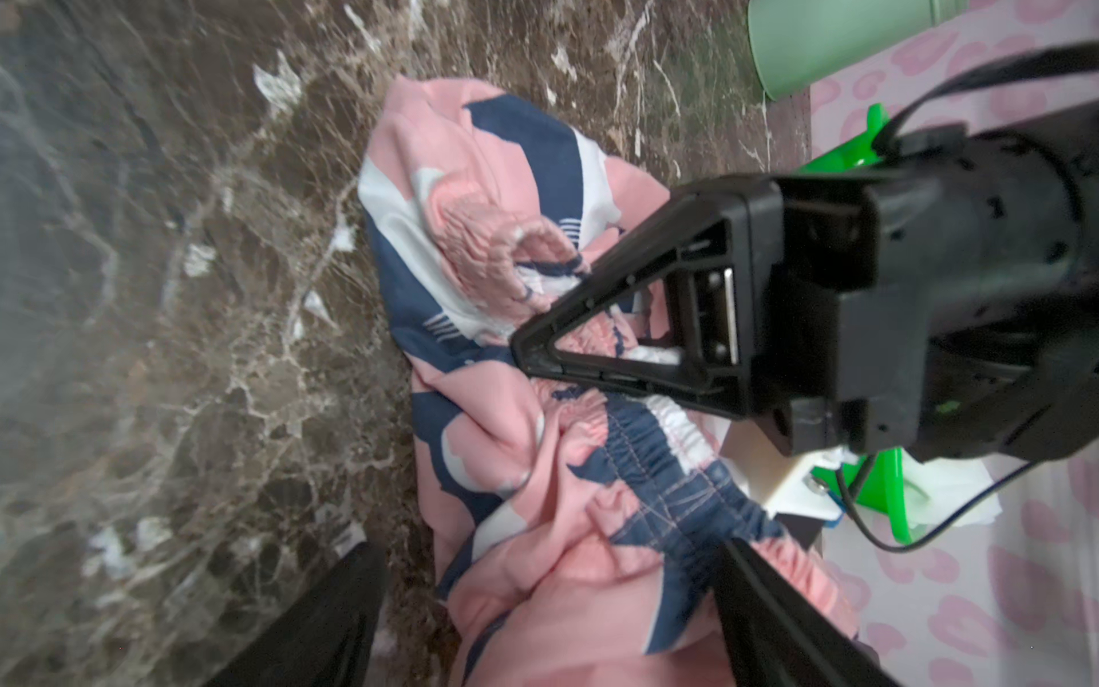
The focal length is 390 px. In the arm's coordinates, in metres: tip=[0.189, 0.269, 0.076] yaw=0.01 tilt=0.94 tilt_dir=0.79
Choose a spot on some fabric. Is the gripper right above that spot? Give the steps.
Fabric: at (581, 499)
Where the gripper would land: (518, 550)
Gap right in the picture: about 0.014 m
Gap up in the picture: about 0.013 m
Picture right, in the arm's axes = (cos(yaw), sin(yaw)) = (cos(0.01), sin(0.01)) = (1.000, 0.010)
Picture up, in the arm's axes = (-sin(yaw), cos(yaw)) = (-0.010, 1.000)
Move = gap right * picture right + gap up * picture up = 0.014 * (1.000, 0.010) + 0.013 * (-0.010, 1.000) = (0.014, 0.013) m
Target = tip + move = (0.189, 0.269) + (0.014, 0.013) = (0.203, 0.282) m
Distance to move = sqrt(0.014^2 + 0.013^2) = 0.019 m
Lined up (within 0.02 m)? 0.019 < 0.02, so yes
